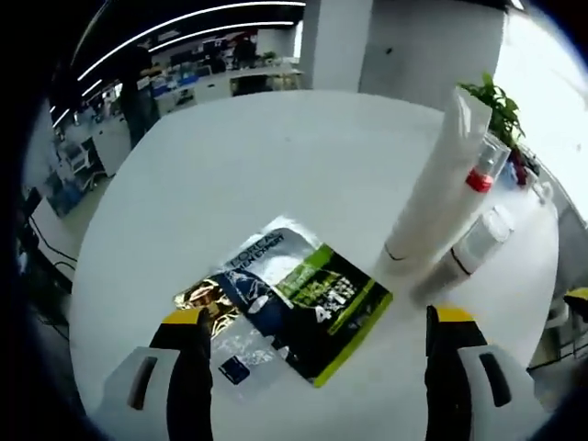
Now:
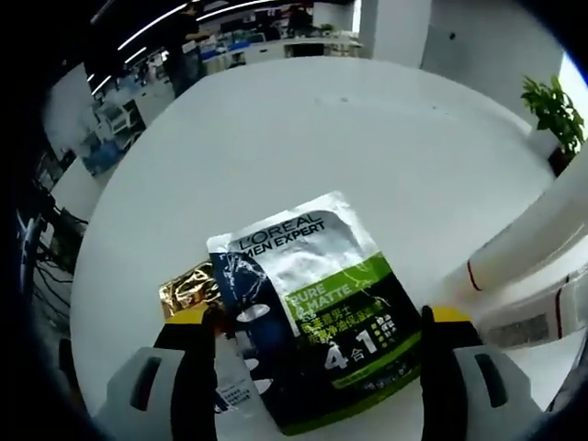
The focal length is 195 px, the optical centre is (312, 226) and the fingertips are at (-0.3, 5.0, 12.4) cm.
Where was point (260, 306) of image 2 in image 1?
[261, 298]
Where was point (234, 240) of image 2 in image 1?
[226, 262]
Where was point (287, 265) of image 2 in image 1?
[269, 267]
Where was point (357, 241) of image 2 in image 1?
[307, 240]
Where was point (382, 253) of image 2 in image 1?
[325, 243]
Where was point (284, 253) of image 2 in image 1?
[264, 260]
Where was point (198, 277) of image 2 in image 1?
[206, 286]
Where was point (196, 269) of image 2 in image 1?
[203, 280]
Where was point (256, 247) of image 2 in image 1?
[244, 262]
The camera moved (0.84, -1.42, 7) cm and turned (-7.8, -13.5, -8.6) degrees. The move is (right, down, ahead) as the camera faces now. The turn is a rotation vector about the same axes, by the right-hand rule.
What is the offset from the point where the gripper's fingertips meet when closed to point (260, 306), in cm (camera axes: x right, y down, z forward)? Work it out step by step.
Same point in image 1: (261, 298)
Lens distortion: small
With the camera's turn undone = (261, 298) rotated by (7.8, 13.5, 8.6) degrees = (301, 263)
Shift in y = 263 - 306 = -43 px
Pixels from centre = 263 - 226 = 37 px
Depth = (focal length * move down - pixels from centre * move ahead) / shift = (195 * (-1.42) - 37 * 7) / (-43) = (-276.9 - 259) / (-43) = -535.9 / (-43) = 12.5 cm
Right of the camera ≈ -3.7 cm
Down from the camera ≈ 5.6 cm
Offset = (right, down, depth) - fingertips = (-3.7, 5.6, 12.5) - (-0.3, 5.0, 12.4) = (-3.4, 0.6, 0.1) cm
Between the fingers? maybe
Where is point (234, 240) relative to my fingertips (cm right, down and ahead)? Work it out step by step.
Same point in image 1: (226, 262)
Lens distortion: too large to triangulate
Estimated depth ≈ 14.7 cm
Right of the camera ≈ -6.2 cm
Down from the camera ≈ 1.1 cm
Offset = (right, down, depth) - fingertips = (-6.2, 1.1, 14.7) - (-0.3, 5.0, 12.4) = (-5.9, -3.9, 2.3) cm
Between the fingers? no
